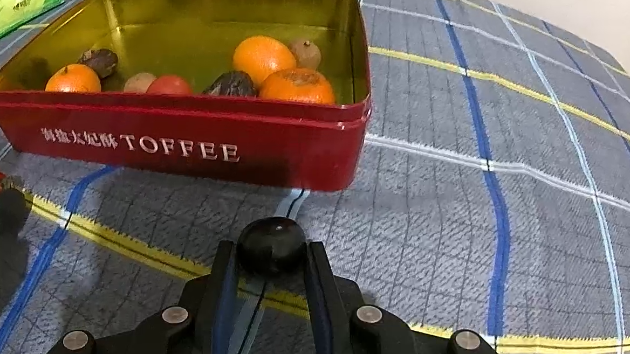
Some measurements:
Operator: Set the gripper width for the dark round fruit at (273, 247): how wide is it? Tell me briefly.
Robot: Somewhere near 24 millimeters.
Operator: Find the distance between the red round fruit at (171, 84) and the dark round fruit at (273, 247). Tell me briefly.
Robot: Around 112 millimeters, point to point.
